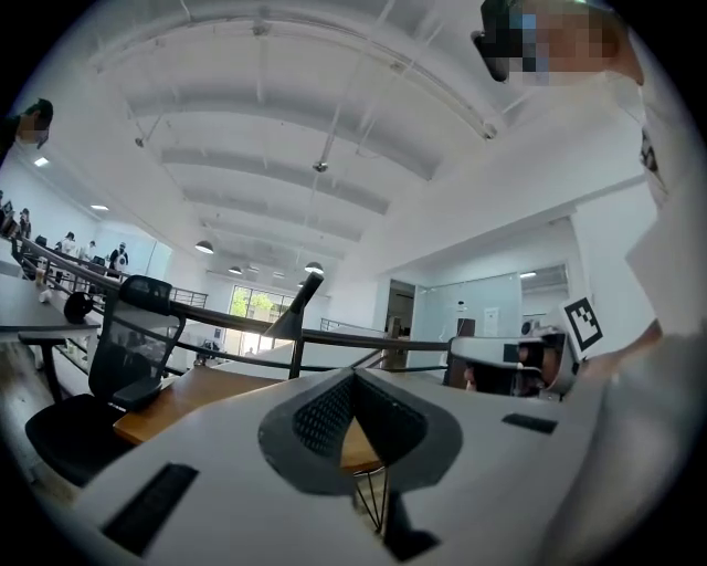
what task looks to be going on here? Unclear, maybe setting up or handling the gripper
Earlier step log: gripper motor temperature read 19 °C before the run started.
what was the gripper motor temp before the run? It read 19 °C before the run started.
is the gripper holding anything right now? No, nothing is visible between its jaws.
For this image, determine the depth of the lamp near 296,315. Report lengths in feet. It's roughly 1.7 ft from the lens.
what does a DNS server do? Translates domain names into IP addresses
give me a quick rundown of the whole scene It's a wide fisheye view of a bright white office with a curved, beamed ceiling and dark railings. A black mesh office chair and a wooden surface sit beyond the gripper, and a person in a light top is close by on the right. More people are visible in the background on the left.
